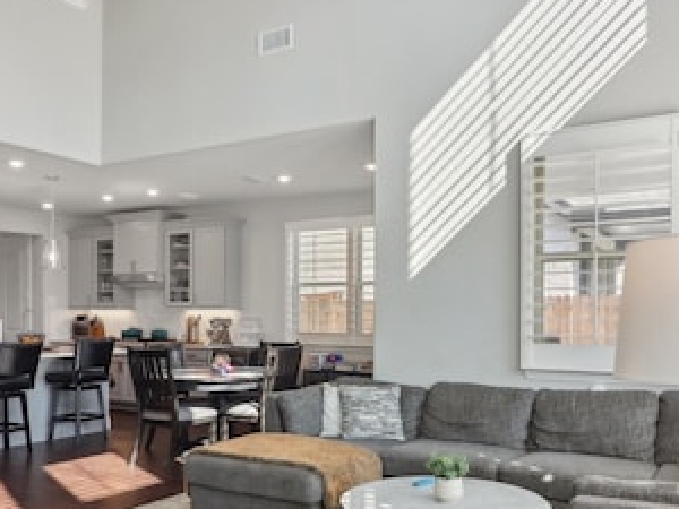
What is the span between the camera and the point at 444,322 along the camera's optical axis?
4862mm

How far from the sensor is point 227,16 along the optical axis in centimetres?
603

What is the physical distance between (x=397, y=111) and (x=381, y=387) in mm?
1977

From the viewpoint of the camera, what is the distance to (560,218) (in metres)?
4.48

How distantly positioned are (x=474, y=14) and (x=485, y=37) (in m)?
0.19

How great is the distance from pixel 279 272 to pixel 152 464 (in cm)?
327

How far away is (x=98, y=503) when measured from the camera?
4.50 meters

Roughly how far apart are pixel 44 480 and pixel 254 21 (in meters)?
3.96

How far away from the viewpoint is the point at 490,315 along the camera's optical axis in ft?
15.4

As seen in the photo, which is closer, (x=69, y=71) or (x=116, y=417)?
(x=69, y=71)

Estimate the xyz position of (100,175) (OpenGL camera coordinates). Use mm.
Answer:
(-2427, 779, -7260)

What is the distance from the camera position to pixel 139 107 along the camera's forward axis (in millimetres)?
6471

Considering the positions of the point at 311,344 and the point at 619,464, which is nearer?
the point at 619,464

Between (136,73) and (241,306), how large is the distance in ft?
10.5

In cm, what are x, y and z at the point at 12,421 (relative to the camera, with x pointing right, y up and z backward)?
(-317, -164, -669)

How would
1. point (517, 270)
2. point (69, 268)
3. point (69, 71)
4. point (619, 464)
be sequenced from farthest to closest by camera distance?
point (69, 268), point (69, 71), point (517, 270), point (619, 464)

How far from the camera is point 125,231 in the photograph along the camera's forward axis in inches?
369

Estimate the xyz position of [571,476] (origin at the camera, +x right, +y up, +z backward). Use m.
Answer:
(1.22, -1.17, -3.51)

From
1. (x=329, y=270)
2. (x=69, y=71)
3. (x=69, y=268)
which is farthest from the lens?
(x=69, y=268)

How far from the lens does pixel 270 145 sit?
235 inches

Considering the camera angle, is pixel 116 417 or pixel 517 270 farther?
pixel 116 417

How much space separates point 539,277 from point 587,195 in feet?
1.92

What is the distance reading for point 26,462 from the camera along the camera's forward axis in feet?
19.0
